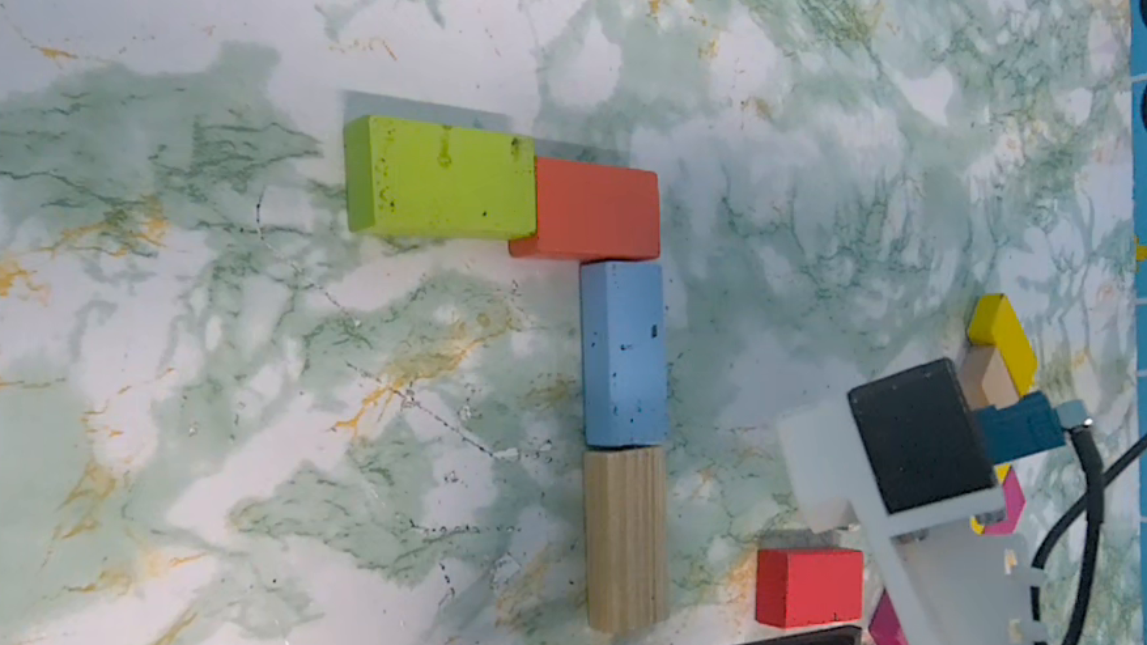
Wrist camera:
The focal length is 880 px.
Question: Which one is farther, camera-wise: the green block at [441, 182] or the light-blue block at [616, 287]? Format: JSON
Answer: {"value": "light-blue block"}

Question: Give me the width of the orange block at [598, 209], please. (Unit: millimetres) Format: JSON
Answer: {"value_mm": 31}

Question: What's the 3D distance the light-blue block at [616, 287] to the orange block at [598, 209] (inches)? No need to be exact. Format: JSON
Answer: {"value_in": 1}

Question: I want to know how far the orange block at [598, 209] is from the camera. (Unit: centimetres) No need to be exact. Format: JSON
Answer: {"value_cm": 30}

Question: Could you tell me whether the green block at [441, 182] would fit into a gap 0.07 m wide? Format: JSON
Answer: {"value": true}

